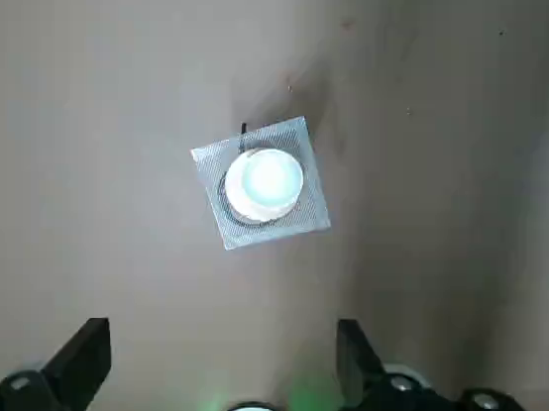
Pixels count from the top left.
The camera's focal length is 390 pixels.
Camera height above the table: 21.4 inches
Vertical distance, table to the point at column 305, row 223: 5.2 inches
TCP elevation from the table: 16.2 inches
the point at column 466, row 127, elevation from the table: 0.0 inches
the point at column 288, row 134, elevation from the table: 5.2 inches
